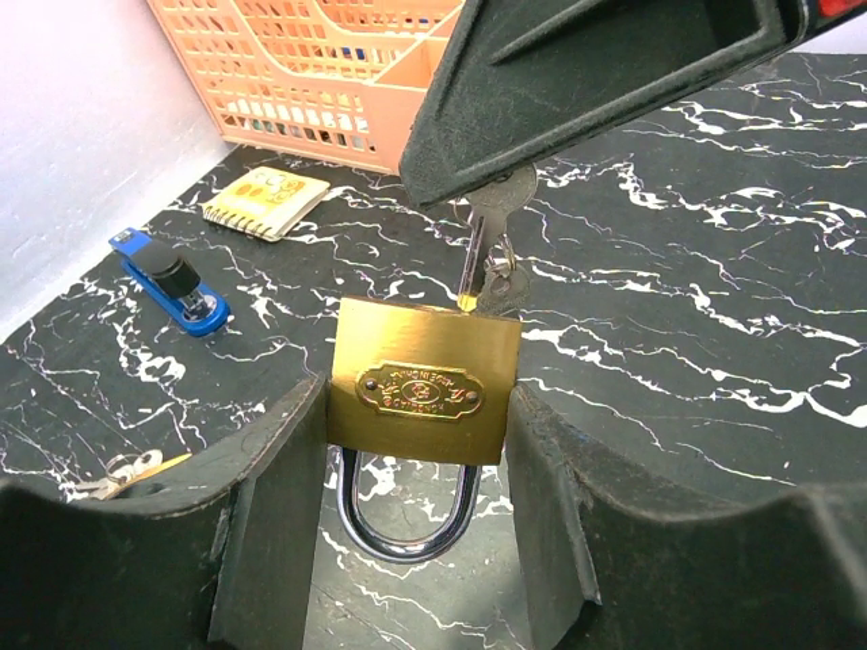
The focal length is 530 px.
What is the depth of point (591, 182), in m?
0.429
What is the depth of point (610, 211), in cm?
40.2
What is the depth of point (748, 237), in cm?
35.8
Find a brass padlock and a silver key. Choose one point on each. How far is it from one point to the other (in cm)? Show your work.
Brass padlock: at (423, 375), depth: about 13.4 cm
Silver key: at (497, 199), depth: about 13.4 cm
Gap in the image plane: about 4.8 cm
Depth gap = 13.4 - 13.4 = 0.0 cm
Distance = sqrt(gap in the image plane^2 + depth gap^2) = sqrt(4.8^2 + 0.0^2) = 4.8 cm
